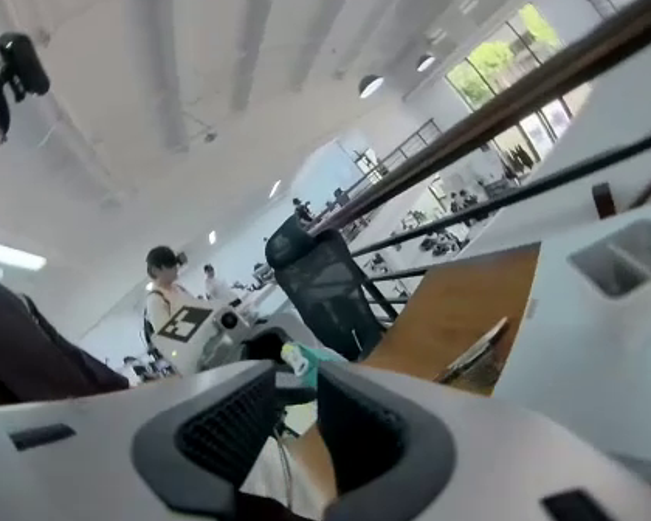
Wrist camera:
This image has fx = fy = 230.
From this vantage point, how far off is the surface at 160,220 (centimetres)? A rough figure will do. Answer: 372 cm.
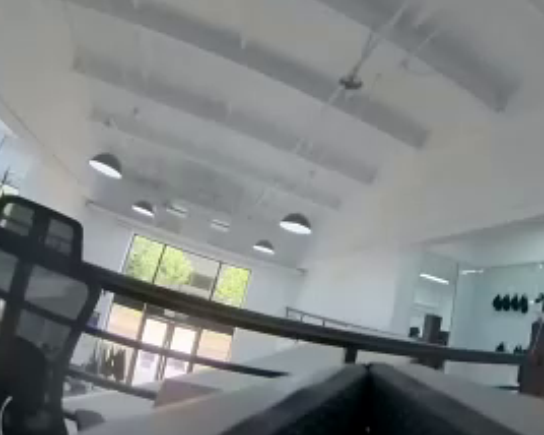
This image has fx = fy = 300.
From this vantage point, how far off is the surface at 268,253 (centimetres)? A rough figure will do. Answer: 718 cm.
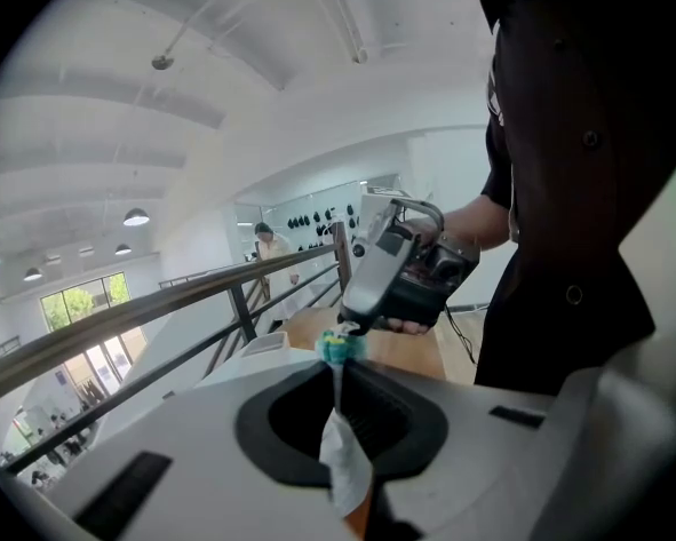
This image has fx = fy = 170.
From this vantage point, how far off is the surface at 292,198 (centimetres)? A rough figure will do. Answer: 431 cm.
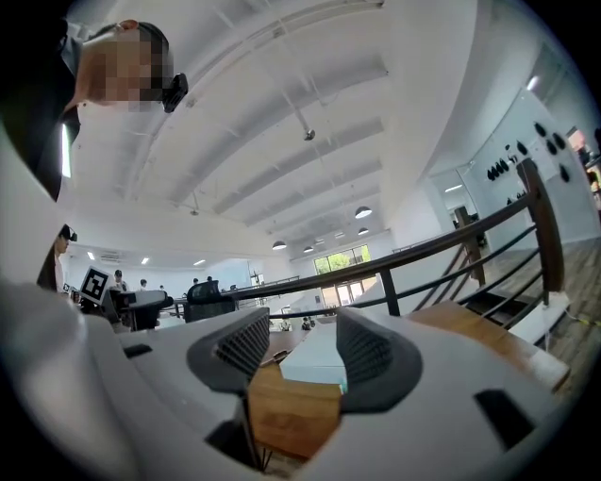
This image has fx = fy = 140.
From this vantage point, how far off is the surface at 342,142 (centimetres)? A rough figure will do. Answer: 294 cm.
